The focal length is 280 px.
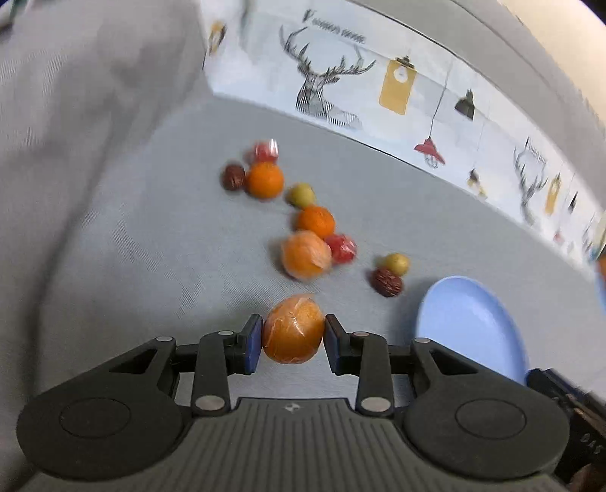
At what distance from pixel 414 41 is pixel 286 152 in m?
0.395

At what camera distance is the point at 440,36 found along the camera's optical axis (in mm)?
397

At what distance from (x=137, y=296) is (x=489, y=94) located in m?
0.737

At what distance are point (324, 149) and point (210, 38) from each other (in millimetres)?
236

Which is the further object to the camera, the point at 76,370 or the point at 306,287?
the point at 306,287

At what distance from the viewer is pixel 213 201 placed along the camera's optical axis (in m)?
0.255

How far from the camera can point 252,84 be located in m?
0.411

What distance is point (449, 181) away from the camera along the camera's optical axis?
47.5 centimetres

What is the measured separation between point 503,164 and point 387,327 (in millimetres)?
597

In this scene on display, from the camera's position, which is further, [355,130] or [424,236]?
[355,130]

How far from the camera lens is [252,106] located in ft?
1.257

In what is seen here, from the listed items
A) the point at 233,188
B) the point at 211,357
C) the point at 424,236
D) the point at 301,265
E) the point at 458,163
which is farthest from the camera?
the point at 458,163

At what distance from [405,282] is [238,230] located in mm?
179

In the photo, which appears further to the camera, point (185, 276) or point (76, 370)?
point (185, 276)

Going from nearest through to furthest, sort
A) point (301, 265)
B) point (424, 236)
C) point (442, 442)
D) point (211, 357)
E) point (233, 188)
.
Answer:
point (442, 442) → point (211, 357) → point (301, 265) → point (233, 188) → point (424, 236)

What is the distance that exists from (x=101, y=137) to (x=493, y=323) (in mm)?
454

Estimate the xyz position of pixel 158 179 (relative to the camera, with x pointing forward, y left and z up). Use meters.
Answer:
(0.246, 0.133, 0.071)

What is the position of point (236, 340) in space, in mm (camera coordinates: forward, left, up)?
(106, 23, -34)

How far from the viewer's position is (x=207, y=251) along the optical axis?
8.80 inches

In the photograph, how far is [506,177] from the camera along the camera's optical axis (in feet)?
1.799

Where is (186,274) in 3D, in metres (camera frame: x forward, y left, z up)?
(0.204, 0.083, -0.017)

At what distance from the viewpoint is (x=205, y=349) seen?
89 mm

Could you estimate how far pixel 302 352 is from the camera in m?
0.134
